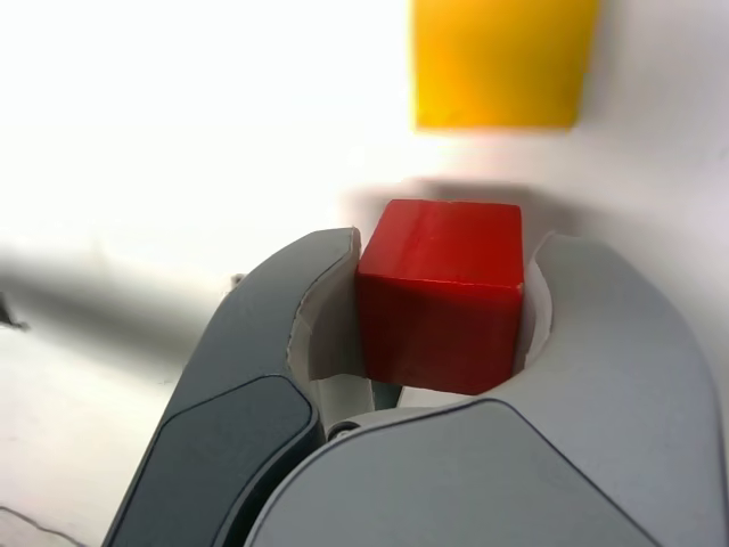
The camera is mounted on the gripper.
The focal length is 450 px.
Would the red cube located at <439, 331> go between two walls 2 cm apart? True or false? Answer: False
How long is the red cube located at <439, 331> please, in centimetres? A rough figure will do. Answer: I'd guess 5 cm.
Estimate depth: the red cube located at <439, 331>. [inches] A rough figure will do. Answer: The red cube located at <439, 331> sits about 4 in away.
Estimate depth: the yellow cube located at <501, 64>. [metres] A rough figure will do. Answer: Depth: 0.10 m.
